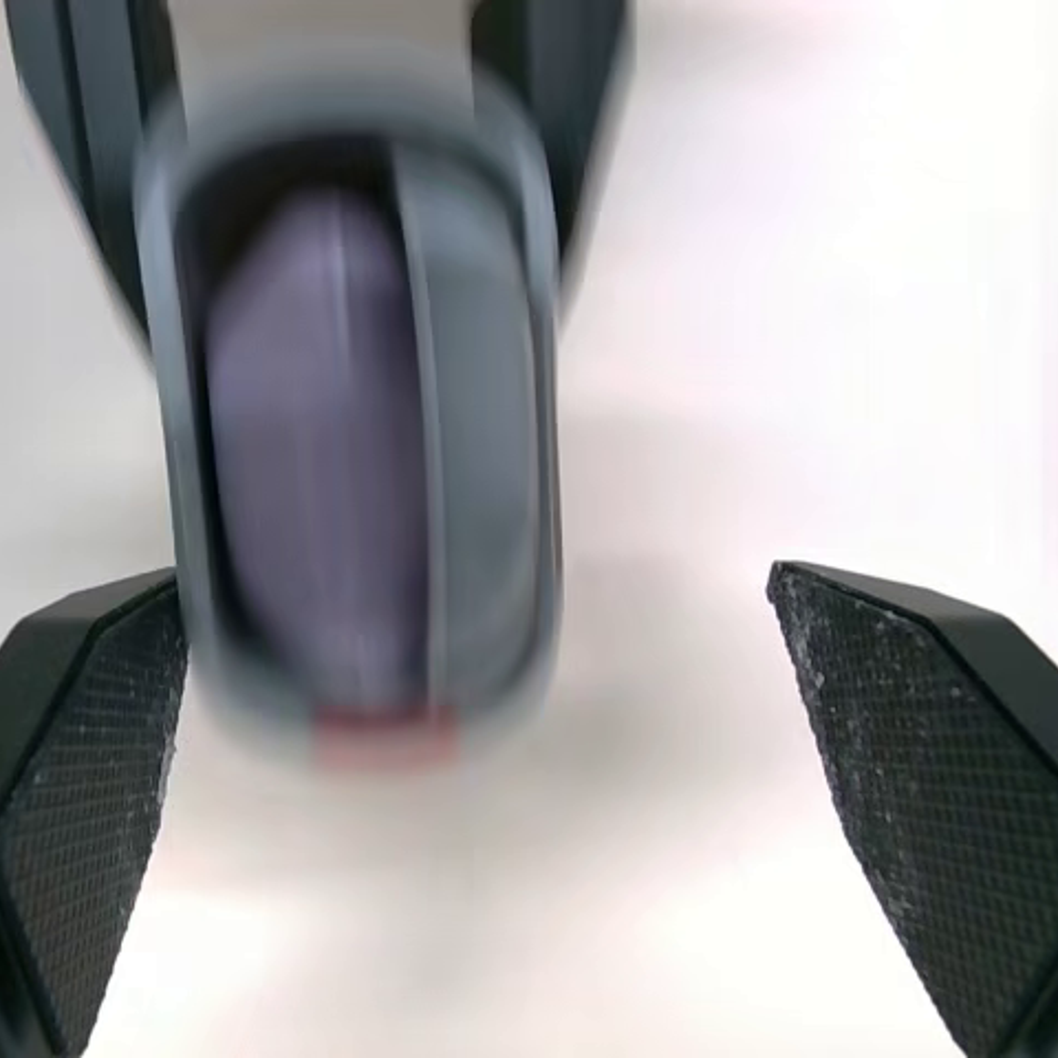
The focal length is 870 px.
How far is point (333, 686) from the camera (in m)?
0.08
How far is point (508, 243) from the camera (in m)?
0.08
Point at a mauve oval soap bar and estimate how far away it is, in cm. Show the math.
Location: (311, 353)
Edge pixels: (299, 194), (338, 706)
Size in pixels = sqrt((338 - 299)^2 + (706 - 194)^2) = 513 px
True size: about 4.7 cm
Distance = focal length * true size / size in pixels = 870 * 4.7 / 513 = 8.0 cm
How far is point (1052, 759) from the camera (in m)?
0.06
